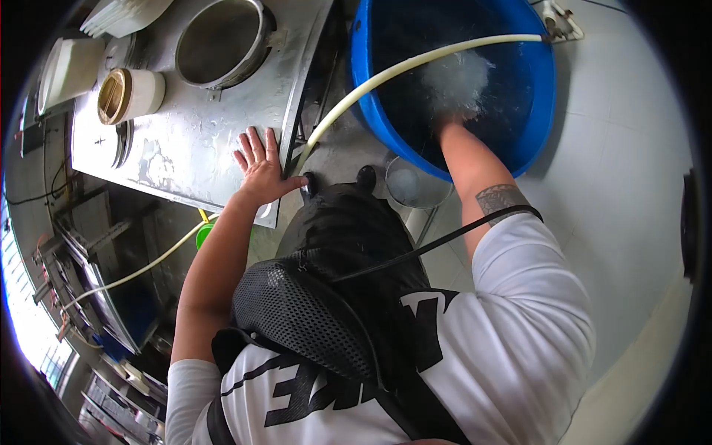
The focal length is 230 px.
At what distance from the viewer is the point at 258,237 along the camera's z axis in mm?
1467

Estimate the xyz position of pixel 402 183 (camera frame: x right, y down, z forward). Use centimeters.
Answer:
(24.5, -20.3, 105.1)

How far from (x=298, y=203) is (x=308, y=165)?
0.259 meters

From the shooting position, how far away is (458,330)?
0.152 m

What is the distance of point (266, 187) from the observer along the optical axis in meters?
0.433

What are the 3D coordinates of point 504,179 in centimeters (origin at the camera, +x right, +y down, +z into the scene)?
(20.4, -6.3, 24.9)

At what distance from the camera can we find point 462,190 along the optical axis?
0.319m

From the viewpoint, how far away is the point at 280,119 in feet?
1.419

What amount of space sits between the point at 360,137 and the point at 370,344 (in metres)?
1.182

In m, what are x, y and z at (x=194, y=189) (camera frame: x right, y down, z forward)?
(-0.415, -0.099, 0.497)

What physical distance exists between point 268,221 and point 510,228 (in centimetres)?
49.3

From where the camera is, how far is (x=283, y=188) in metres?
0.454

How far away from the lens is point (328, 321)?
0.158m

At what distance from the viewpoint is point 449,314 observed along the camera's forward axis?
17.1 centimetres

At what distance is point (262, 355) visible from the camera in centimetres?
18.0

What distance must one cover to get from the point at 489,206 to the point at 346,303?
0.198 meters
